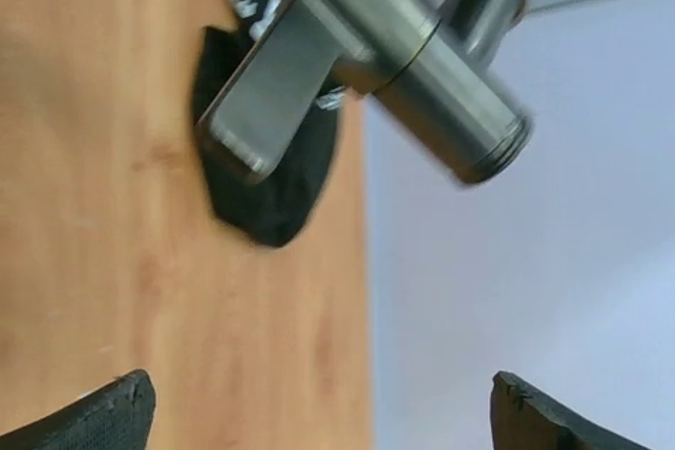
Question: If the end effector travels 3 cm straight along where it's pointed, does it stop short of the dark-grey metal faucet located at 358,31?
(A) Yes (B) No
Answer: A

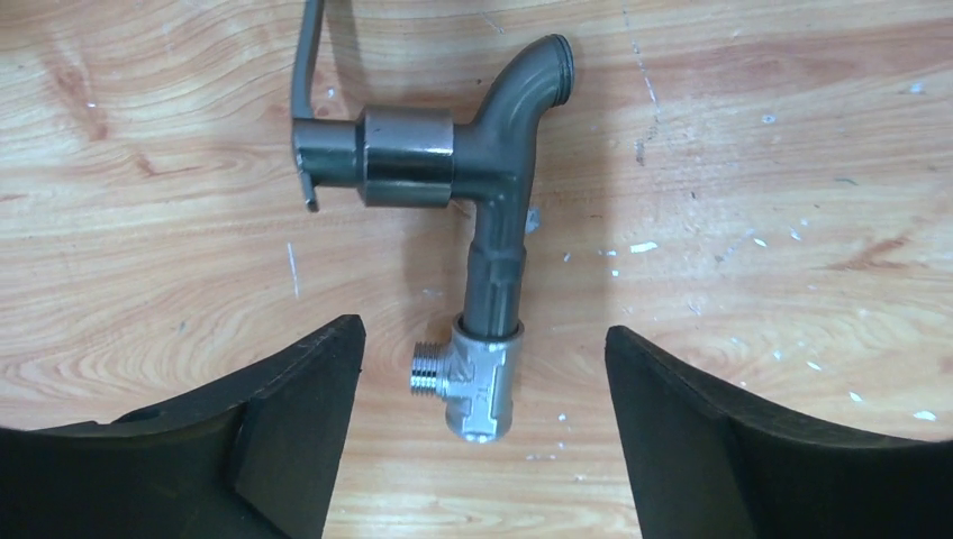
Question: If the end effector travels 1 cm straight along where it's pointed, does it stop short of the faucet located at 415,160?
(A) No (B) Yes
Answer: B

